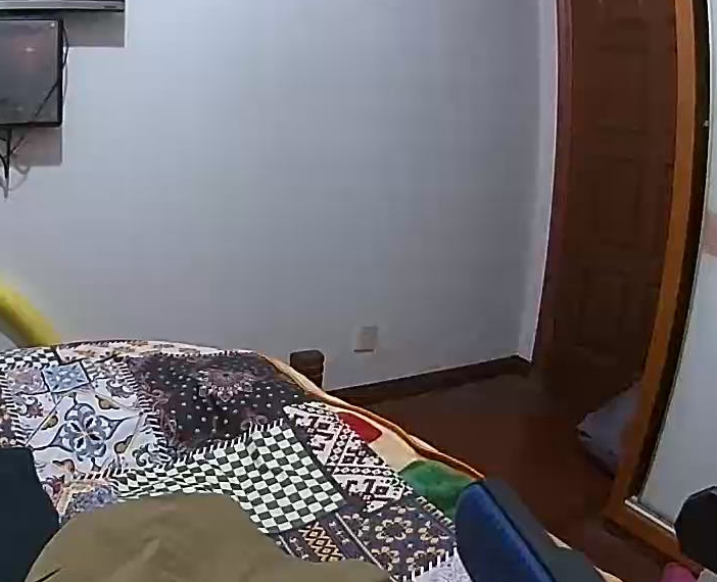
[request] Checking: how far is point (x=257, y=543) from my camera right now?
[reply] 0.61m
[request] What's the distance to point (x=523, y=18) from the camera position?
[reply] 2.36m
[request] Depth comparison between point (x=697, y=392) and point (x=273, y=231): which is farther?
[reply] point (x=273, y=231)
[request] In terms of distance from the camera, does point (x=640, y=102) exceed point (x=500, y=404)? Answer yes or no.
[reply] no
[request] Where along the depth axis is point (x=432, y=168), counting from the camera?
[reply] 2.23m
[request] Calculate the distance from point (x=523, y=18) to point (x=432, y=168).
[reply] 0.81m
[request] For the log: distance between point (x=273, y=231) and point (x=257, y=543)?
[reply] 1.39m
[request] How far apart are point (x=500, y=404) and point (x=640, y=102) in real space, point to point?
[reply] 1.26m
